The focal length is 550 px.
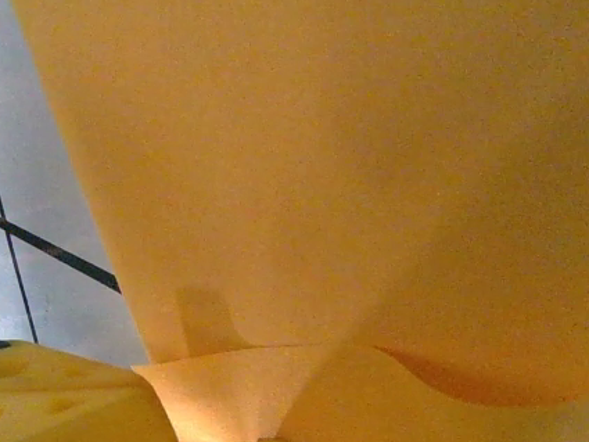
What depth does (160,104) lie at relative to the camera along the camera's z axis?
83 mm

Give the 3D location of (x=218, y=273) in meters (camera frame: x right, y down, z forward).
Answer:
(-0.012, 0.008, 0.084)

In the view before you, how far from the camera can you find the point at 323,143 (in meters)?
0.063

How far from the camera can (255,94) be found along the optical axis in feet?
0.225

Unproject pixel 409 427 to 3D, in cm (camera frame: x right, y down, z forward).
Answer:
(1.4, 2.5, 6.5)

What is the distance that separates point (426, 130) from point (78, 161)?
0.077 m

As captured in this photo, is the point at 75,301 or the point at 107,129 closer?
the point at 107,129

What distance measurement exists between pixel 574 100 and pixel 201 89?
0.047 metres

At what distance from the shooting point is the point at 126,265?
0.343 feet

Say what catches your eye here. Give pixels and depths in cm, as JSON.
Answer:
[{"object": "sheet", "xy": [356, 139], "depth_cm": 6.0}]

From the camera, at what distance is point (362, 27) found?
5.7cm

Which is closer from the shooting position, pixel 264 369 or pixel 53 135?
pixel 264 369

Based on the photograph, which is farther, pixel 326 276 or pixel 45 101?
pixel 45 101

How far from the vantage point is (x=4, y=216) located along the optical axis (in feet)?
0.501

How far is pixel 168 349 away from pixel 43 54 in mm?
62

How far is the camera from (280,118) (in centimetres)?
6.7

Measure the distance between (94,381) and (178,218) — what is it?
0.030 meters

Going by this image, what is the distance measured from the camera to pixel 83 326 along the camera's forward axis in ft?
0.436
